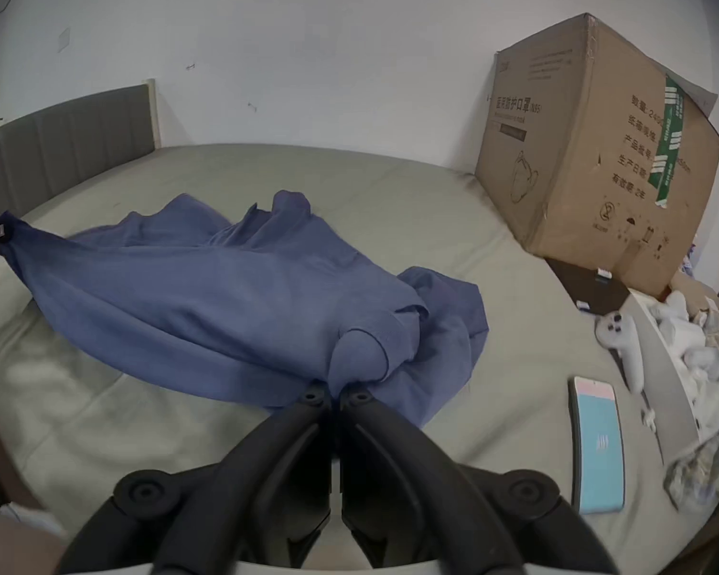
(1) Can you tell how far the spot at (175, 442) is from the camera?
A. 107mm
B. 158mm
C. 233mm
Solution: B.
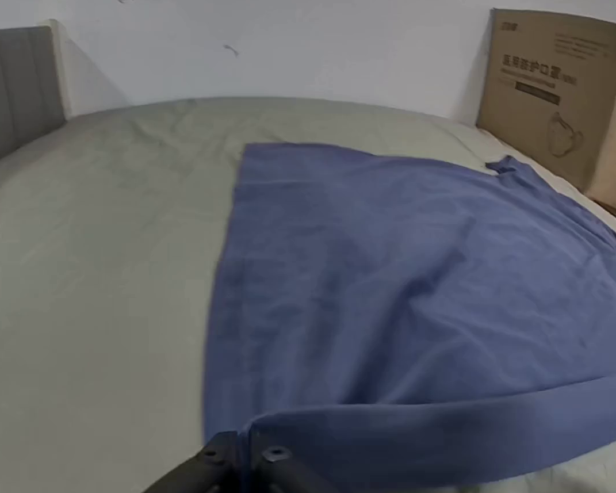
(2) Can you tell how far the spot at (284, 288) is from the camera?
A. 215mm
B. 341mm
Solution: A.
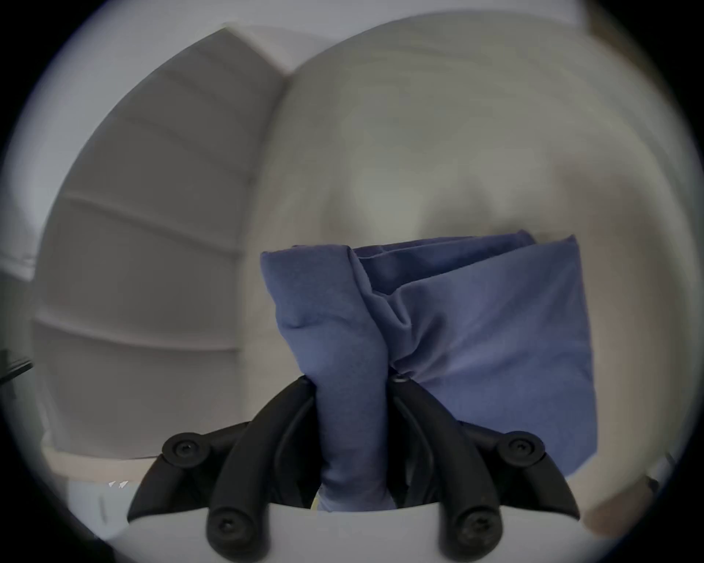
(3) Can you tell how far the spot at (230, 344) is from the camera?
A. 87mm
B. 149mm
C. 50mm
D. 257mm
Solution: D.
